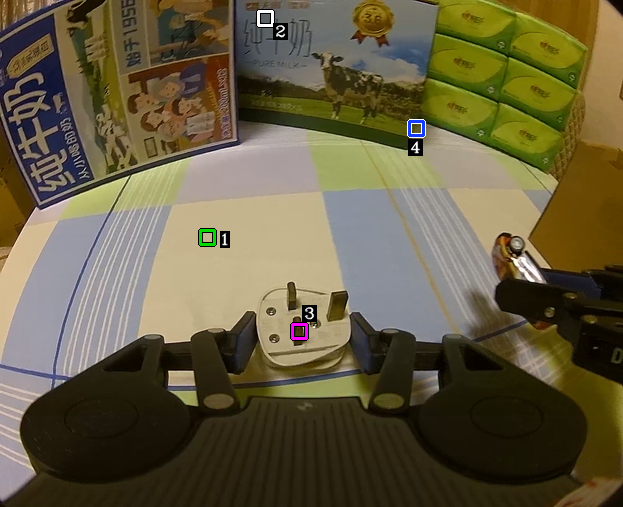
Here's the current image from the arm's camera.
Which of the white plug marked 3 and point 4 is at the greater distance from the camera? point 4
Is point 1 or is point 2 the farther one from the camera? point 2
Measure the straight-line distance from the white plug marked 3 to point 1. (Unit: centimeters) 13.8
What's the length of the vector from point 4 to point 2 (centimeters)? 27.9
